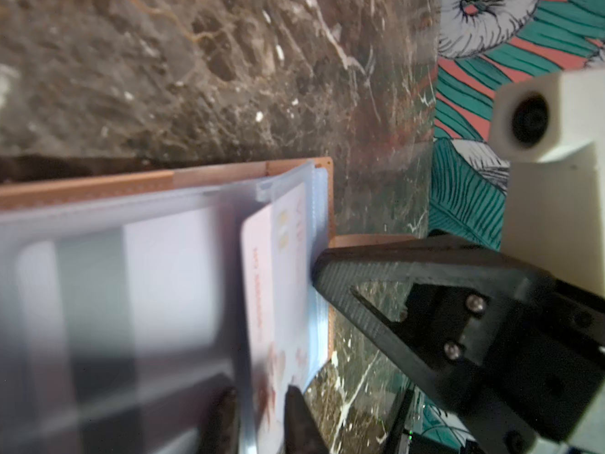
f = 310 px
> I'd like to know which is nearer the camera: point 537,259 or point 292,58.
Point 292,58 is closer to the camera.
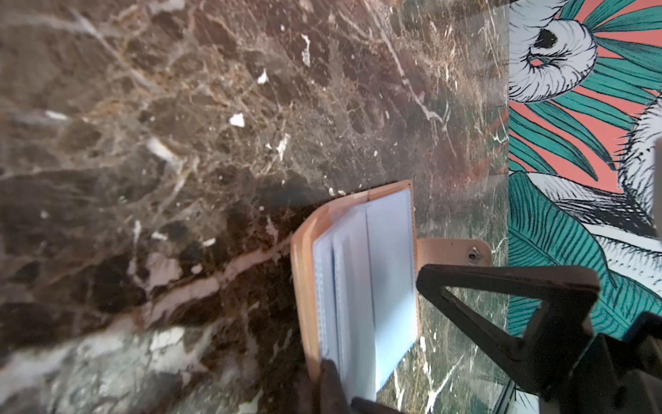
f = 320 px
> I'd like to know which is nearer the camera: point 356,350 or point 603,215.
Point 356,350 is closer to the camera.
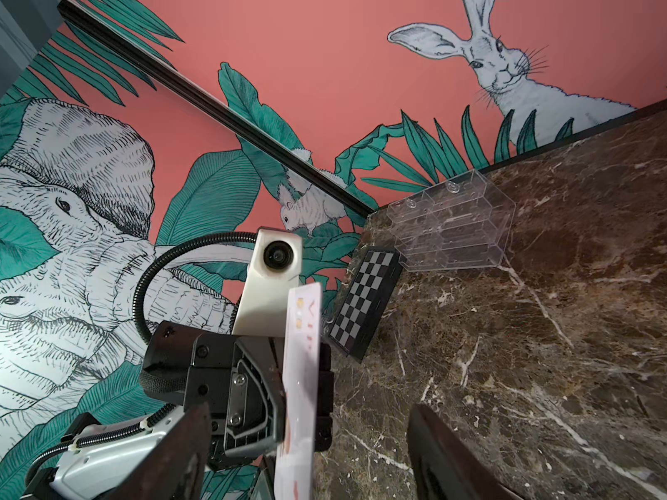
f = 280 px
> I'd like to know which is nearer the camera: point 299,333 or point 136,218.
Point 299,333 is closer to the camera.
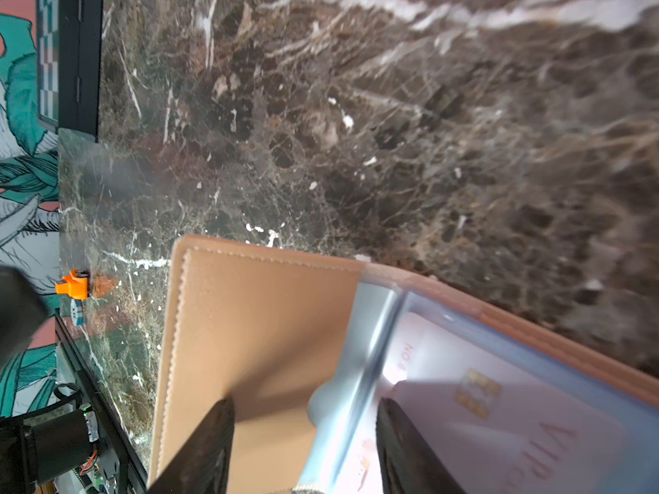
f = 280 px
> I'd like to know which is nearer the camera: point 288,228 or point 422,51.
Point 422,51 is closer to the camera.
